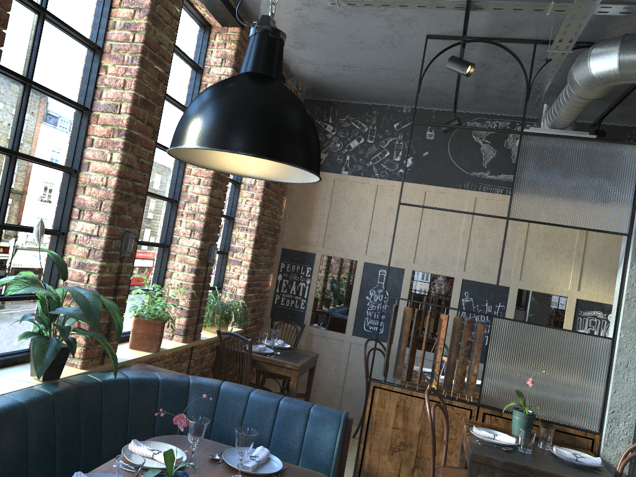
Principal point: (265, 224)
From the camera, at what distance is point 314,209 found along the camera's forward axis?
5877 millimetres

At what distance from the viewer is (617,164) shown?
11.6ft

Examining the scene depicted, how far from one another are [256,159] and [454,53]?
2.76m

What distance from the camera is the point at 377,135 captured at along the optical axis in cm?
577

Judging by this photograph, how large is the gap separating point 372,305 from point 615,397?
97.7 inches

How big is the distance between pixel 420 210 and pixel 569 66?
1943 millimetres

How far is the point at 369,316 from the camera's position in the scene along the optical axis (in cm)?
560

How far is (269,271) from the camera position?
5.82m

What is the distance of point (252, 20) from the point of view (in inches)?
167

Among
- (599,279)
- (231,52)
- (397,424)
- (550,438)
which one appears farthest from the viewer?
(599,279)

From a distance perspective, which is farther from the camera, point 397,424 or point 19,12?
point 397,424

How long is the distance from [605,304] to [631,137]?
61.5 inches

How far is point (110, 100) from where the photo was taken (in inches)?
116

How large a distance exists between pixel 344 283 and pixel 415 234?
88cm

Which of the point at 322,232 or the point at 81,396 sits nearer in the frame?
the point at 81,396

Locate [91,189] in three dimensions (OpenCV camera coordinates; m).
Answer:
(-0.93, -0.19, 2.93)

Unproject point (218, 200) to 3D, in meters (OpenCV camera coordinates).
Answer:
(-0.37, -0.19, 4.25)

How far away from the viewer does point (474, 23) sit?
3646 millimetres

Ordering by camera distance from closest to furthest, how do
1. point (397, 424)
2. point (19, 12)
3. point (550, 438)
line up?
point (19, 12) < point (550, 438) < point (397, 424)

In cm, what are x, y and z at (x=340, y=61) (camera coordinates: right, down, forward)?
(64, -142, 478)

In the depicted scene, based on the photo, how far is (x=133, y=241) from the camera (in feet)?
9.90

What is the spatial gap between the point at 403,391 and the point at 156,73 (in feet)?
8.63

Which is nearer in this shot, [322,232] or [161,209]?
[161,209]
